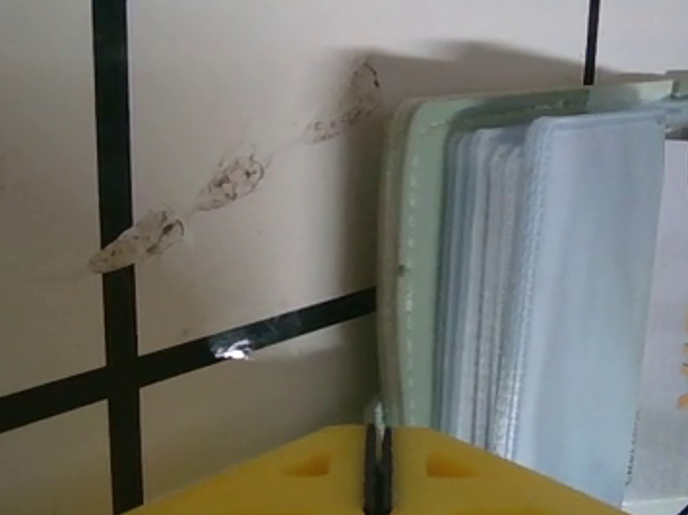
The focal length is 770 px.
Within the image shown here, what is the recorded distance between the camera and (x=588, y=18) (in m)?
0.142

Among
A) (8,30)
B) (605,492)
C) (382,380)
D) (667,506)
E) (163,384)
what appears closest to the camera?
(8,30)

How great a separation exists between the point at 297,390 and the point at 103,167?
0.044 metres

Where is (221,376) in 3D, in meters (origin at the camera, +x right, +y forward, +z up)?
(-0.016, 0.101, -0.015)

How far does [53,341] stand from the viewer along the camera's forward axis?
0.084m

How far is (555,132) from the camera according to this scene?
10.4cm

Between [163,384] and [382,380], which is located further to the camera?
[382,380]

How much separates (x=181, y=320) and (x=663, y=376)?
5.00 inches

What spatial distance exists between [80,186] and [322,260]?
0.123 ft

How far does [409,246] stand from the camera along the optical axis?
0.107 m

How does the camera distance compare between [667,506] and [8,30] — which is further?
[667,506]

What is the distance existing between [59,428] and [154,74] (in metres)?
0.040

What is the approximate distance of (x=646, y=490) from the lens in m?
0.185

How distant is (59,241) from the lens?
0.081 metres

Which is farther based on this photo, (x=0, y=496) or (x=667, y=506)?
(x=667, y=506)

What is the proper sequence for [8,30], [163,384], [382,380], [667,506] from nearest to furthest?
[8,30]
[163,384]
[382,380]
[667,506]

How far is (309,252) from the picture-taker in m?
0.106

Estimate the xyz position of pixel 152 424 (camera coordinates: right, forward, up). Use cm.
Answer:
(-2.3, 9.5, -2.0)

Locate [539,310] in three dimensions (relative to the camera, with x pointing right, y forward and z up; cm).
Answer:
(2.8, 11.2, -0.8)

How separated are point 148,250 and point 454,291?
43 millimetres

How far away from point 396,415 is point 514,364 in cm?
1.9

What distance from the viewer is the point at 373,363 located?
0.396 ft

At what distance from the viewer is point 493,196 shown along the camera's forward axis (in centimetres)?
10.4
